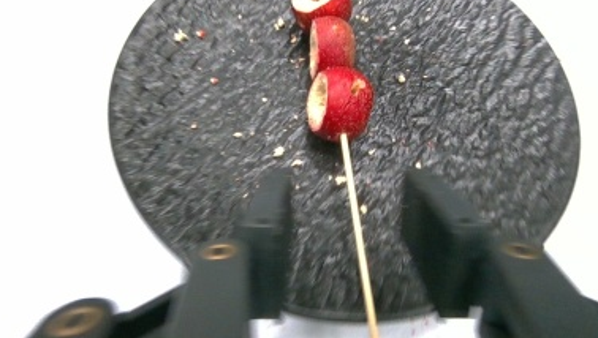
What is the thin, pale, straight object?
It is a thin skewer, which looks wooden.
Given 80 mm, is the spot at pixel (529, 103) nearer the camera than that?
no
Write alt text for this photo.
A robot gripper reaches over a round, dark, textured surface toward a skewer of red, fruit-like pieces, with crumbs scattered around.
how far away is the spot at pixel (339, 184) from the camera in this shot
about 146 mm
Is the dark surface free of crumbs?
No, small pale crumbs are scattered across it.
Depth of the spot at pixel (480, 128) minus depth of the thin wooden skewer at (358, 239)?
about 32 mm
